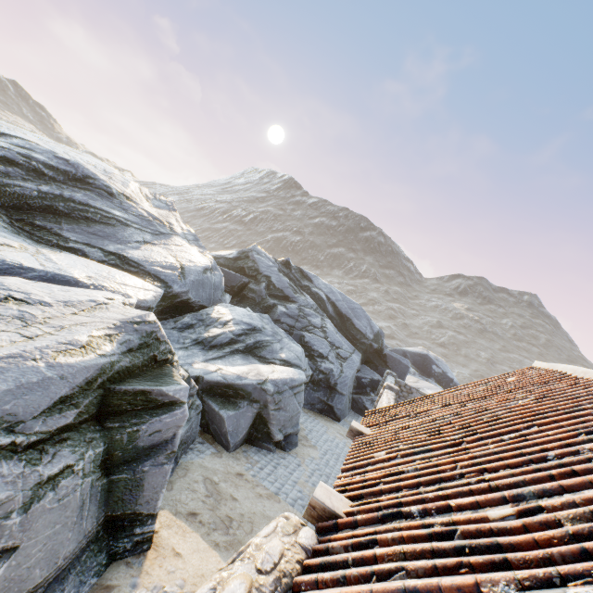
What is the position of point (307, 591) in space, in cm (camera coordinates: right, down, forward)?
(8, 223, 224)

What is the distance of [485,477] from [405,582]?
60.2 inches

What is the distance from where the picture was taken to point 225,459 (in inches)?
332

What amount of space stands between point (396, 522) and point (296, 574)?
39.6 inches

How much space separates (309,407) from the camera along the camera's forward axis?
15414 mm

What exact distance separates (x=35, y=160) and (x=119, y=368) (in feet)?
36.7

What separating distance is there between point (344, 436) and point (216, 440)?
7193mm

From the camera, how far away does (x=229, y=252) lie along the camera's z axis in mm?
23047

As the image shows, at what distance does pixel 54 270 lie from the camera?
7383 mm

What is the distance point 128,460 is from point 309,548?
143 inches

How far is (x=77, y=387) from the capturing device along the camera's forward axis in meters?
3.96

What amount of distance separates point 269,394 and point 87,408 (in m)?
6.12

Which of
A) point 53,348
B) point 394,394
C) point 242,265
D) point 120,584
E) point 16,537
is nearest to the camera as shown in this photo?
point 16,537

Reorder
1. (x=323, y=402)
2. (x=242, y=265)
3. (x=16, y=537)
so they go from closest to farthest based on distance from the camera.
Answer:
1. (x=16, y=537)
2. (x=323, y=402)
3. (x=242, y=265)

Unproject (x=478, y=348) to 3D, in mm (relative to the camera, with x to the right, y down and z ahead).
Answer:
(40989, 11786, 66750)

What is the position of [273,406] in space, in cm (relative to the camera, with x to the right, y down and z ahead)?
(-76, 367, 991)

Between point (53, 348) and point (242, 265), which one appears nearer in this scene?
point (53, 348)

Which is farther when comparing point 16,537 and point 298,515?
point 298,515

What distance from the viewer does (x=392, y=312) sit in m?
68.7

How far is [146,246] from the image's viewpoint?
492 inches

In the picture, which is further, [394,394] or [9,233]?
[394,394]

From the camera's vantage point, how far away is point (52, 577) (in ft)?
12.0

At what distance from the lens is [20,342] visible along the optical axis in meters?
3.87
